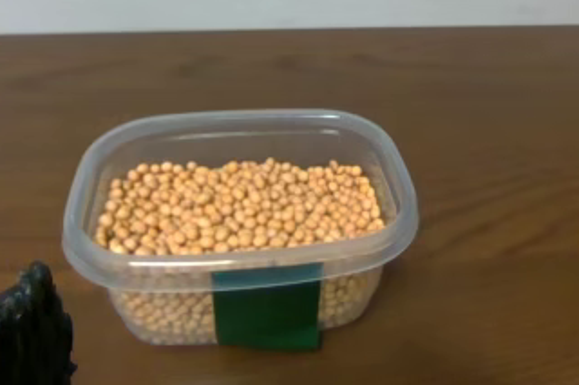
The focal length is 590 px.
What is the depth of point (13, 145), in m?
0.416
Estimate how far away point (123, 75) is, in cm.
51.3
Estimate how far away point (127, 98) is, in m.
0.480
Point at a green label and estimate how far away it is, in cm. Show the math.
Position in the image: (266, 313)
Edges: (214, 307), (317, 307)
Span in pixels = 317 - 214 = 103 px
Real span ~ 4.5 cm
Distance from the camera = focal length * real span / span in pixels = 590 * 4.5 / 103 = 25.8 cm
